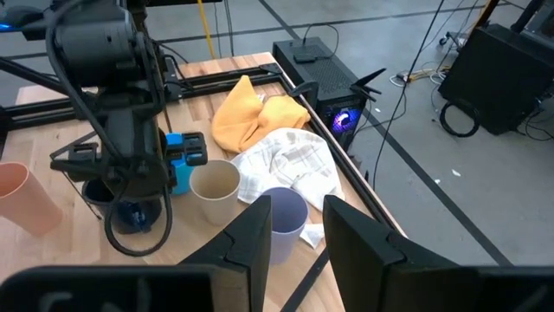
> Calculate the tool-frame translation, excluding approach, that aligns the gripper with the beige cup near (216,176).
left: 11.2cm, down: 14.6cm
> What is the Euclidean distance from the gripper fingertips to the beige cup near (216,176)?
39.7cm
